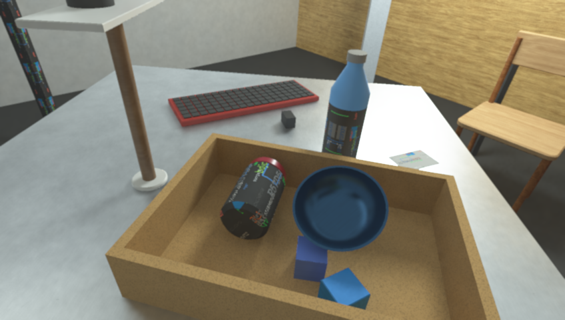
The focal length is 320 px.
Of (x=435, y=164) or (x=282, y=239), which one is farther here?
(x=435, y=164)

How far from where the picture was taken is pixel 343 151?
0.558 metres

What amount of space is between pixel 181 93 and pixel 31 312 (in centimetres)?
60.0

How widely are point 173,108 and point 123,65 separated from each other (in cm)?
32.3

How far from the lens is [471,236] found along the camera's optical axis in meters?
0.369

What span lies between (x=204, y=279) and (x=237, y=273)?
95 millimetres

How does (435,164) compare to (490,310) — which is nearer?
(490,310)

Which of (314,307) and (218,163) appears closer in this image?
(314,307)

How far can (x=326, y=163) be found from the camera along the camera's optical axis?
49.4 cm

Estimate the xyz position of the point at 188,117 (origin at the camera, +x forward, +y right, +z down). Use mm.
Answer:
(695, -205, -94)

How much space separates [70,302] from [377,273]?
1.187ft

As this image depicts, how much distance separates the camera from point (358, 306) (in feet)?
1.113

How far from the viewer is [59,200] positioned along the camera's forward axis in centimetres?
48.8

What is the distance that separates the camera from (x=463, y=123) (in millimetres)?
1606

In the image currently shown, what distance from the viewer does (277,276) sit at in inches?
15.54

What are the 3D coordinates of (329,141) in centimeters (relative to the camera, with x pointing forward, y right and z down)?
(56.1, 8.3, -3.4)

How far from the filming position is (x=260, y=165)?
47.0 cm
